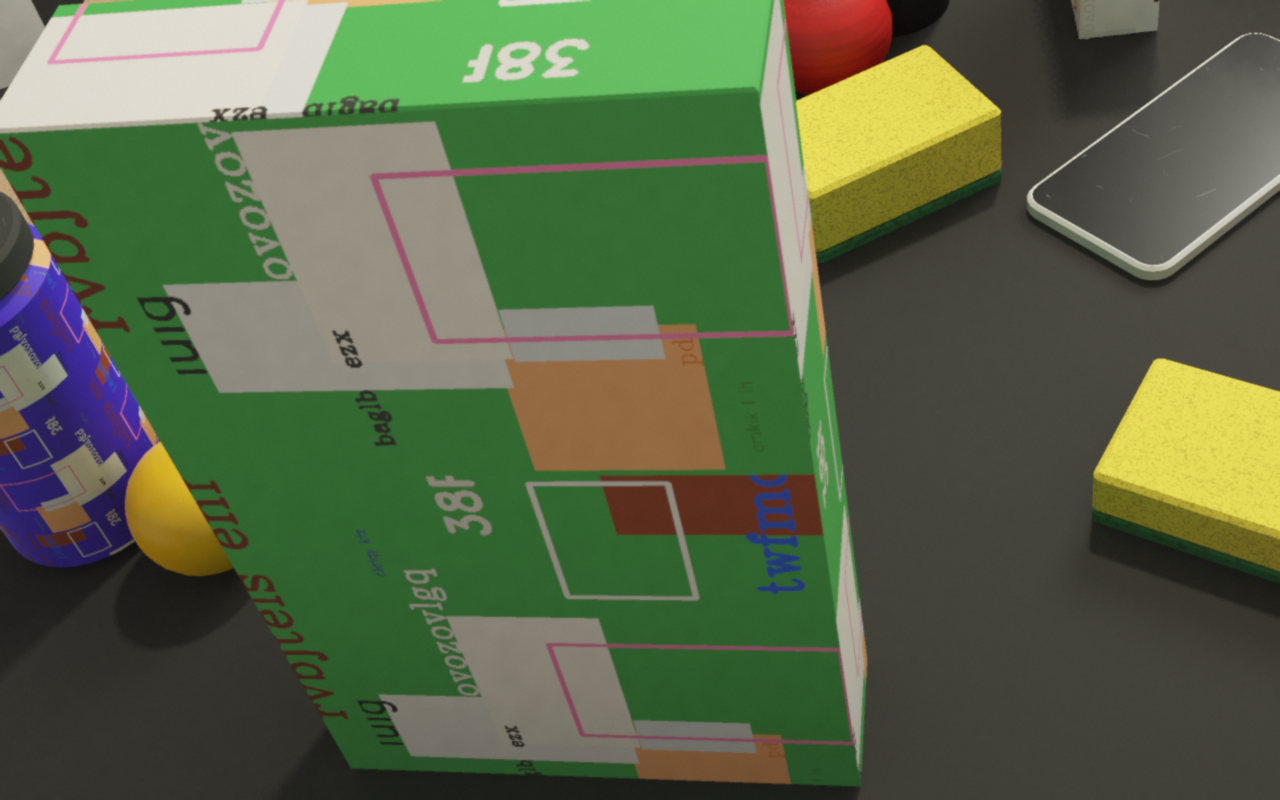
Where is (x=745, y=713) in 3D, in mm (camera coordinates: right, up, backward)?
(33, -99, -525)

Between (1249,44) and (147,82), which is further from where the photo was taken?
(1249,44)

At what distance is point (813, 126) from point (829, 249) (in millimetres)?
54

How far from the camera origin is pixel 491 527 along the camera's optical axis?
0.469m

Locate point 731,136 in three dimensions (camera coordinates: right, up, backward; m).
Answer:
(0.019, 0.056, -0.351)

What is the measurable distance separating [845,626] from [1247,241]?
0.964 feet

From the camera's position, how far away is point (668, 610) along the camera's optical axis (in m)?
0.488

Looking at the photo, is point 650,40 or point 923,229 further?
point 923,229

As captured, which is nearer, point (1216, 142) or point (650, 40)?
point (650, 40)

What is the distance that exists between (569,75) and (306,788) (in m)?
0.327

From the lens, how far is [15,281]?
58.7 centimetres

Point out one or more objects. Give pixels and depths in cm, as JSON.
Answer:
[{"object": "sponge", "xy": [894, 148], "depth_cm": 70.3}, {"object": "phone", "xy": [1175, 166], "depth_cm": 71.3}]

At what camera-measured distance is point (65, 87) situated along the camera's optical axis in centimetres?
38.6

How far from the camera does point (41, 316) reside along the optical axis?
0.597 meters

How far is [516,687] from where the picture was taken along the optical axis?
53.2 centimetres

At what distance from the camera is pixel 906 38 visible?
32.25 inches

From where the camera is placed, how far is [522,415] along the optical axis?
430 millimetres

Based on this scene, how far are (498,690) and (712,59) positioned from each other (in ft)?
0.837
